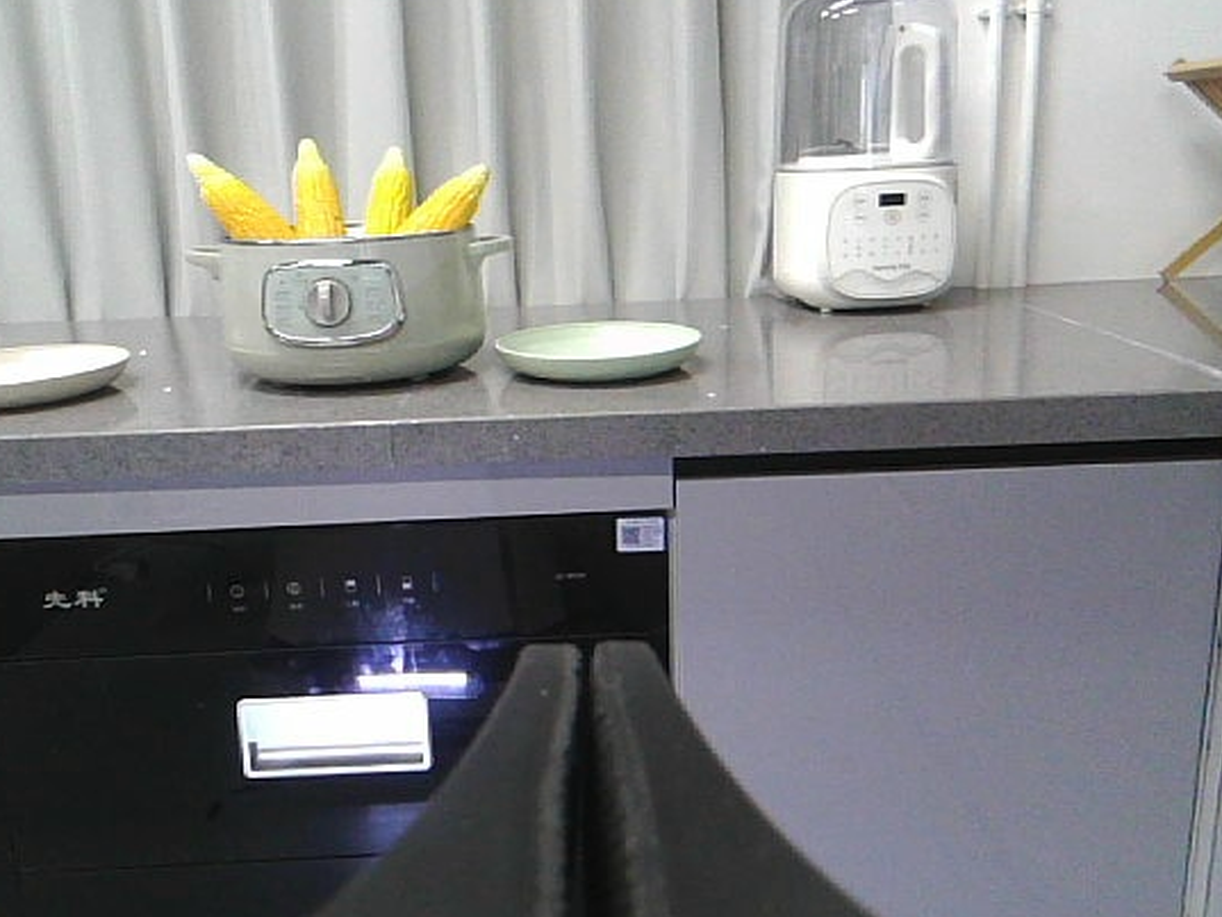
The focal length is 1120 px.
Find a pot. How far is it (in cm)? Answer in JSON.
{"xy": [333, 310], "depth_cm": 96.0}
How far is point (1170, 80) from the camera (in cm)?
134.6
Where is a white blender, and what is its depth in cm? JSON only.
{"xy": [865, 185], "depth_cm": 128.2}
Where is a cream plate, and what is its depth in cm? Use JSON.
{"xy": [35, 387], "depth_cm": 97.8}
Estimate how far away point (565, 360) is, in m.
0.990
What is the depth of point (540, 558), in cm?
95.0
